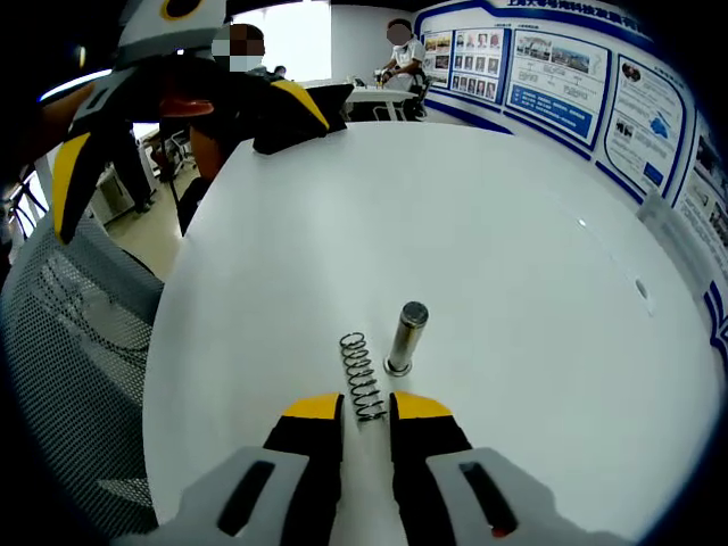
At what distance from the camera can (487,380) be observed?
5.03 inches

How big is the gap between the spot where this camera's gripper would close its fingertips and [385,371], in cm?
1.4

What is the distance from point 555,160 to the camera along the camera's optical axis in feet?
1.727

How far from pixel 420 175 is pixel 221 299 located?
0.289 m

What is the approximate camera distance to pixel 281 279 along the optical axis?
181 mm

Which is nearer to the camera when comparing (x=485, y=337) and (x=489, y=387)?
(x=489, y=387)

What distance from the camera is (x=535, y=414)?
0.355ft

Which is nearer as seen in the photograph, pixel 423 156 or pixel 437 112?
pixel 423 156

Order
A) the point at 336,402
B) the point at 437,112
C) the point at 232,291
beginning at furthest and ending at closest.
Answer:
the point at 437,112, the point at 232,291, the point at 336,402

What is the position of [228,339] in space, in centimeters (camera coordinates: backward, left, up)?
(-14.3, 9.7, -4.0)

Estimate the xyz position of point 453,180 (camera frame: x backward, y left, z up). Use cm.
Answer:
(-30.5, -12.1, 14.4)

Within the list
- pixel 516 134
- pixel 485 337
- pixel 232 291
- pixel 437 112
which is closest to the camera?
pixel 485 337

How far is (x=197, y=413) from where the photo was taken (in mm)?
106

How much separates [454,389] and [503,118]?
9.756ft

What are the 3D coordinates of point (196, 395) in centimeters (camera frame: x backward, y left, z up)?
(-11.4, 11.2, -7.4)

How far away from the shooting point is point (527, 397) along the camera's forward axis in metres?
0.117

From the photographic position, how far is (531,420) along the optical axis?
0.106 metres

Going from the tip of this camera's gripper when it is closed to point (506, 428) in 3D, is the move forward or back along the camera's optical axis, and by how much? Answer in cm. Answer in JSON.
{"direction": "back", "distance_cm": 2.0}

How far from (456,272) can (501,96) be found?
294.8 cm

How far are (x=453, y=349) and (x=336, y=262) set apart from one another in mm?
112

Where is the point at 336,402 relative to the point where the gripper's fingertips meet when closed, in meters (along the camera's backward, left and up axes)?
(0.027, 0.018, 0.007)

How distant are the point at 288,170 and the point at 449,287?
0.296m

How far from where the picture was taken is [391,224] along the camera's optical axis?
22.7 centimetres

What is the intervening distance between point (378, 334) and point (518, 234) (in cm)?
19.8

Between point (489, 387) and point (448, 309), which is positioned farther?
point (448, 309)

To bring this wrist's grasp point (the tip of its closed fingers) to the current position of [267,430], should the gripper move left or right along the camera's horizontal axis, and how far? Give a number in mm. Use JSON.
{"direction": "left", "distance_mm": 60}

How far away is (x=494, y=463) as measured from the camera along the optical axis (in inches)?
1.75
